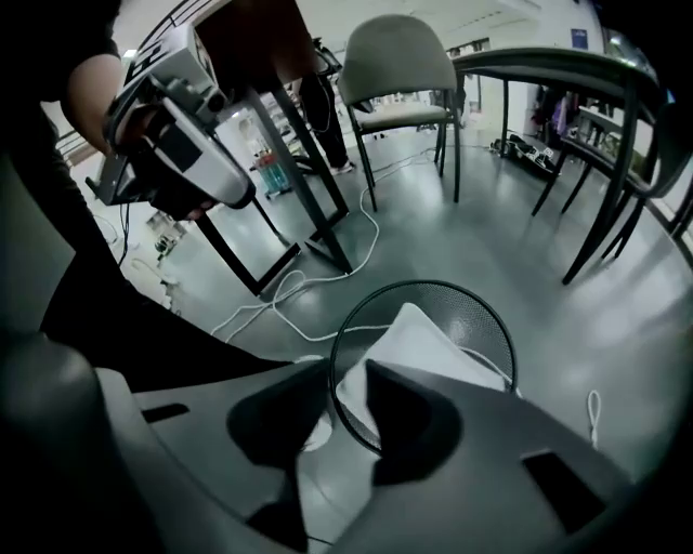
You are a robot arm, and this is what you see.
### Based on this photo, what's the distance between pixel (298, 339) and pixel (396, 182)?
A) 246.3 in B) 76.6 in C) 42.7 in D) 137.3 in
C)

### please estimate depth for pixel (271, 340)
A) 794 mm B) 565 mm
B)

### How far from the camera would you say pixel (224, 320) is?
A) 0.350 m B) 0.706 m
B)

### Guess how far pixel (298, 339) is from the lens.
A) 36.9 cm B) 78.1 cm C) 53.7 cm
C)

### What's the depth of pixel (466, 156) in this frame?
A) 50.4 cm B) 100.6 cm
B)

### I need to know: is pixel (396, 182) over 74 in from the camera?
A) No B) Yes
A)

